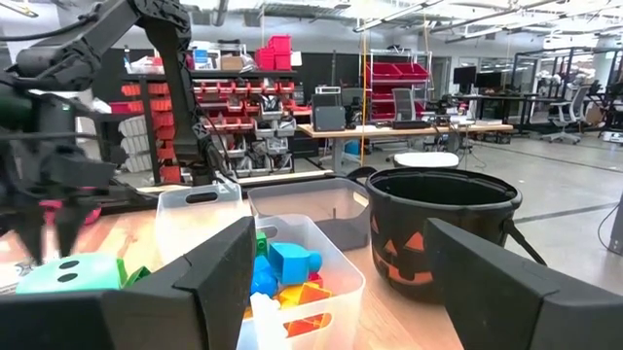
Q: Which is the far one, point [230, 248] or point [450, 129]?
A. point [450, 129]
B. point [230, 248]
A: A
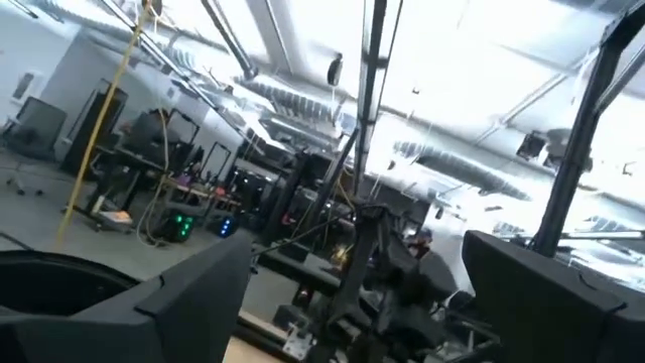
Q: Which is the far one, point [241, 34] or point [217, 176]?
A. point [241, 34]
B. point [217, 176]
A: B
